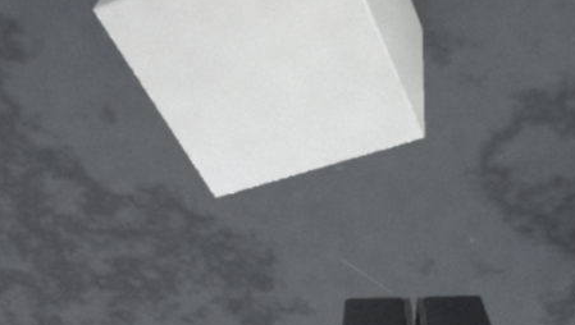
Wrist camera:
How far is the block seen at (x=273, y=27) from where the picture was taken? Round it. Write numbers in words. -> Ten centimetres
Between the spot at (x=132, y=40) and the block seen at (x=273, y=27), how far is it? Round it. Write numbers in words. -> Two centimetres
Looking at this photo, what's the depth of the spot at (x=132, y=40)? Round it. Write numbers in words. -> Eleven centimetres
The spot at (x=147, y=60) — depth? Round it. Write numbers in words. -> Eleven centimetres
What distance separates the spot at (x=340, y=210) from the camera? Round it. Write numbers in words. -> Seventeen centimetres
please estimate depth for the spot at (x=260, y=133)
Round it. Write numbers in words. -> Eleven centimetres
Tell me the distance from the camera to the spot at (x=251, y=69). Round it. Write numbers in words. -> Eleven centimetres
